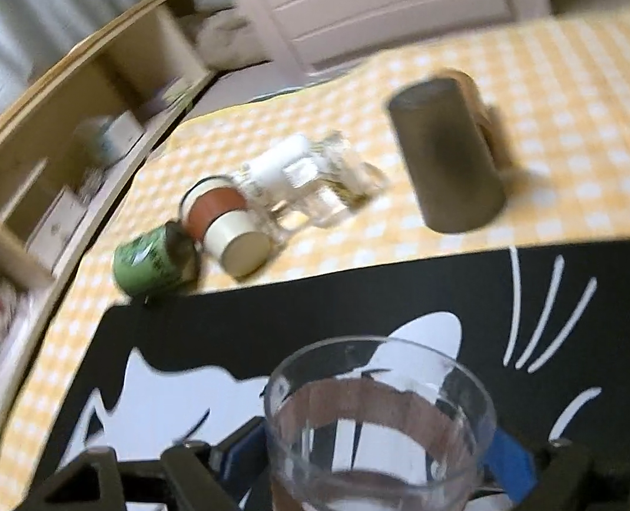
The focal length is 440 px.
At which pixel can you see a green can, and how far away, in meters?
[150,263], 0.465 meters

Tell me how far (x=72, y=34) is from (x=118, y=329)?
109.9 centimetres

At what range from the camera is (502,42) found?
1.735 ft

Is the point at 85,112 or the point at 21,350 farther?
the point at 85,112

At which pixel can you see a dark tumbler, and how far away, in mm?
(448, 160), 312 mm

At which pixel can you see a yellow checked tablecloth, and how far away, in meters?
(606, 101), 0.361 meters

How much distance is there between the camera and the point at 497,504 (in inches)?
7.48

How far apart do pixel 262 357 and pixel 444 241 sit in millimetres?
179

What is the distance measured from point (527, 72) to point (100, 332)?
627 mm

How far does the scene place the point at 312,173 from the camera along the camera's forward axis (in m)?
0.435

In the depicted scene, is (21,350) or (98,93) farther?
(98,93)

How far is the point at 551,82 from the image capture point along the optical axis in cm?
42.6

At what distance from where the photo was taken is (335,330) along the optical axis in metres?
0.337

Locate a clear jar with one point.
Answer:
(311, 183)

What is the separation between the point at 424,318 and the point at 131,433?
0.976 feet

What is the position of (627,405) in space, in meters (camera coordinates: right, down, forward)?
(0.175, 0.081, 0.189)

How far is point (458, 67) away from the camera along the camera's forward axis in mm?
533

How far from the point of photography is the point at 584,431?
7.67 inches

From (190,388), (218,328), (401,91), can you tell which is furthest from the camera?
(218,328)

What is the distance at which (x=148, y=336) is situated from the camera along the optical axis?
1.519ft

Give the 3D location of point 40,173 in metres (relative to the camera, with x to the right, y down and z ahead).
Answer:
(-0.540, -0.177, 0.728)
